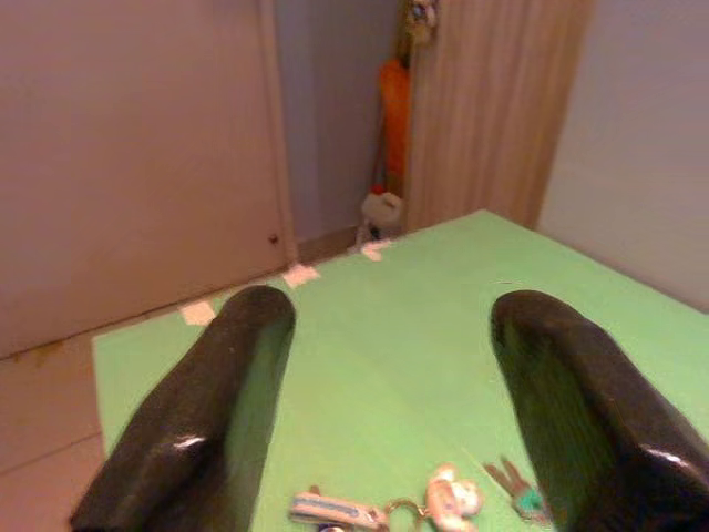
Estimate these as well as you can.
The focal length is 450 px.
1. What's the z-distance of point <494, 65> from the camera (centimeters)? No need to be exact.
Roughly 81 centimeters.
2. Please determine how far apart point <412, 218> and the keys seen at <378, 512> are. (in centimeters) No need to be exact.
Straight line: 84 centimeters.
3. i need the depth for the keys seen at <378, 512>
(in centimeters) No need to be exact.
That's 31 centimeters.
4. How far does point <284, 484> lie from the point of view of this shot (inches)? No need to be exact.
Somewhere near 13 inches.
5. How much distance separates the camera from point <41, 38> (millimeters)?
Looks like 820 millimeters.
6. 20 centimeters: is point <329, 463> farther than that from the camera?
yep
